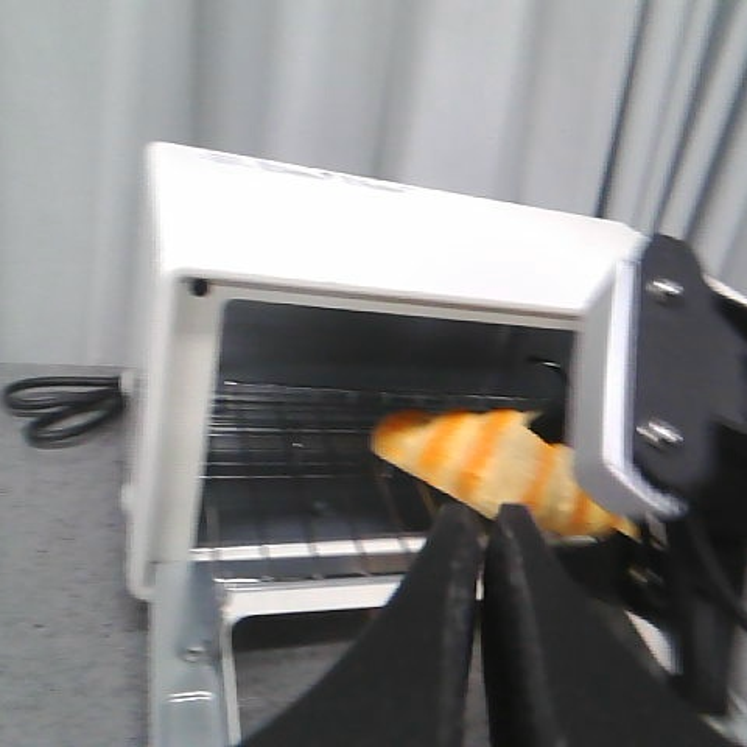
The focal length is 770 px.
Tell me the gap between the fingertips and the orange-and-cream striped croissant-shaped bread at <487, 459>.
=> My estimate: 30.1 cm.
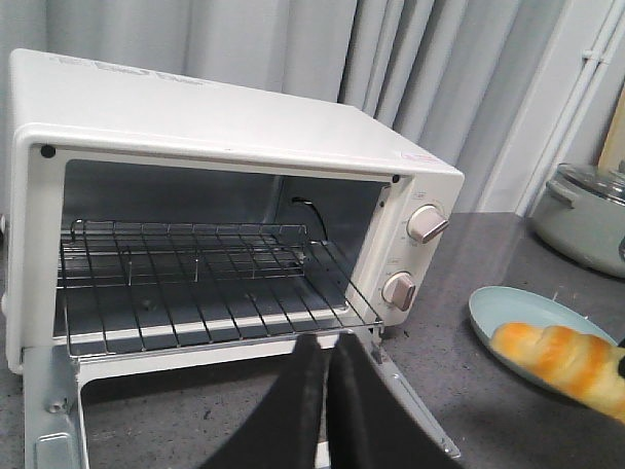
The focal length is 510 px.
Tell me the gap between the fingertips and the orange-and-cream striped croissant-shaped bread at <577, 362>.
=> My estimate: 30.8 cm.
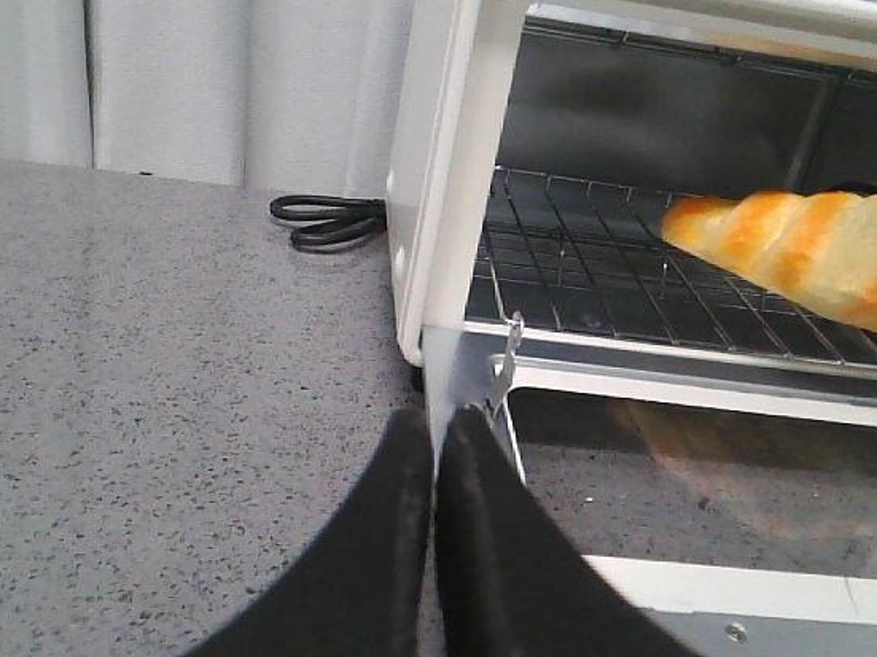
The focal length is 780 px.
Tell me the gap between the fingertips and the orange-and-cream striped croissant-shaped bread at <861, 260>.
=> My estimate: 27.6 cm.
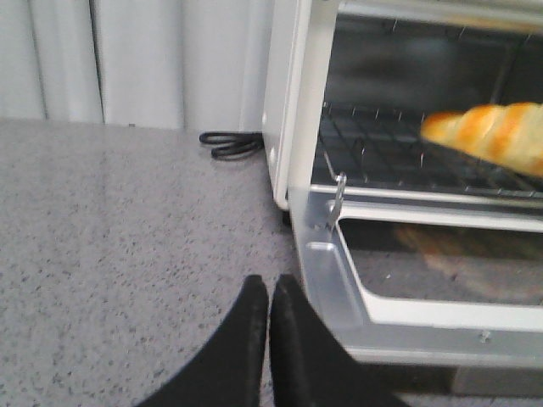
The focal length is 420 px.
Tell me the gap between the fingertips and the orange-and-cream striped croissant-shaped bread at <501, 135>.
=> My estimate: 27.0 cm.
